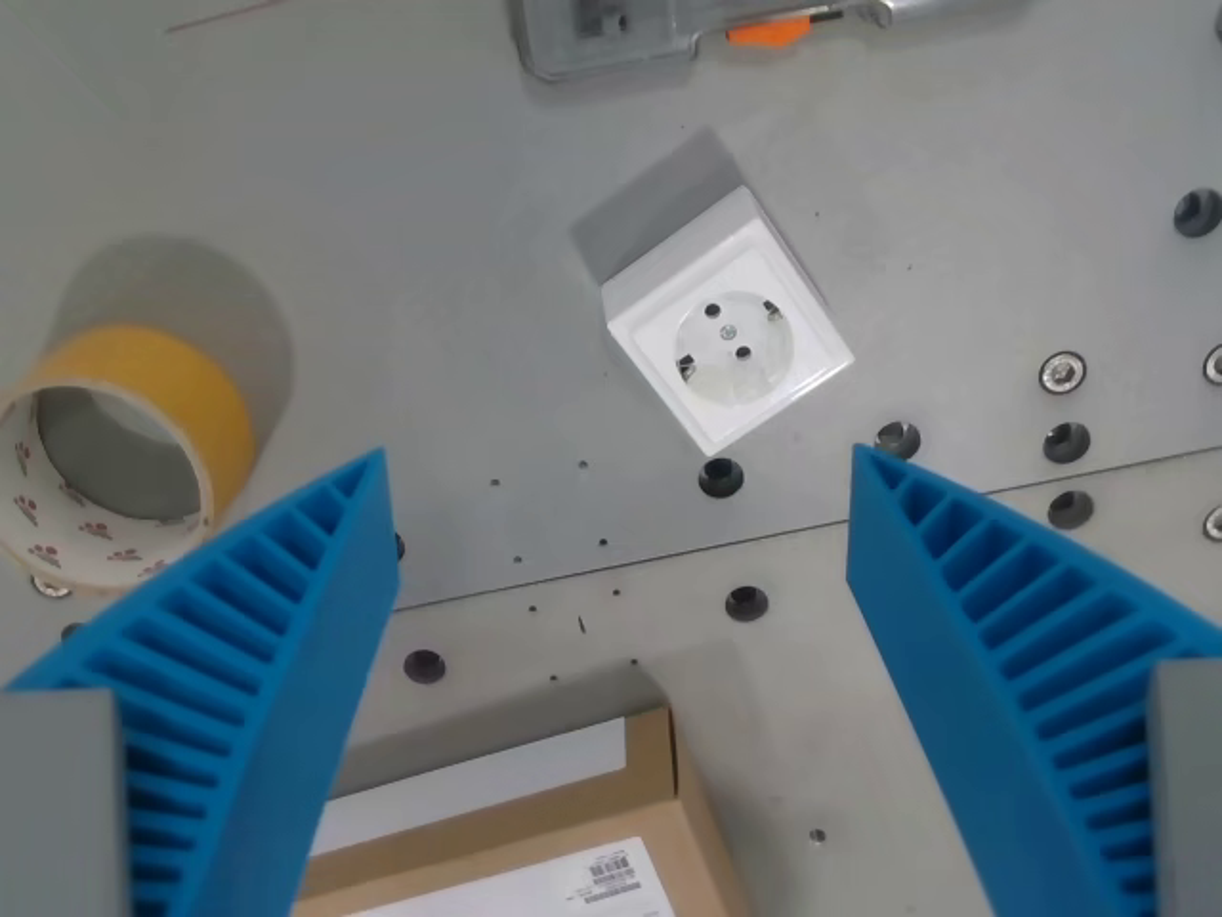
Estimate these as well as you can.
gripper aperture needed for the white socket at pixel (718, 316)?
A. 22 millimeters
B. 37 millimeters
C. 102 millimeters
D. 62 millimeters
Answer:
D
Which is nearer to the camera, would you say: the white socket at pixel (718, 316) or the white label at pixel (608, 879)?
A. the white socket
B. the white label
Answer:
A
